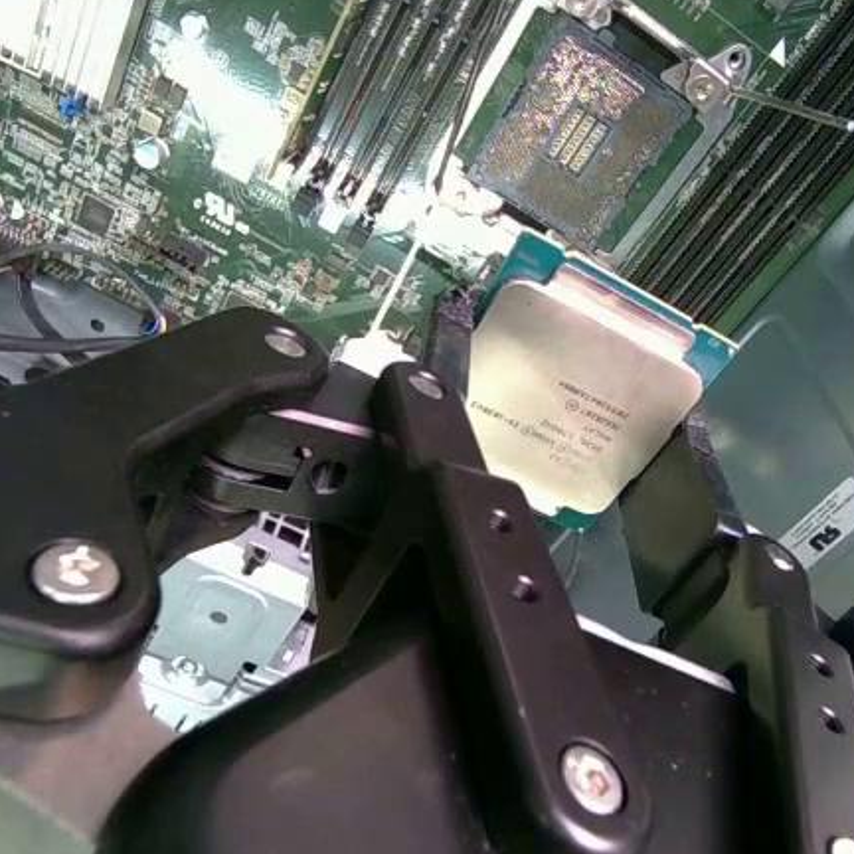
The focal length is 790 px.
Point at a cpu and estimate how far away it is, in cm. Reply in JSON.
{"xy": [588, 400], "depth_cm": 14.6}
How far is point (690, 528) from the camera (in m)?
0.135
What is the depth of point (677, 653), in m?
0.120
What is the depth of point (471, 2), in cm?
23.5
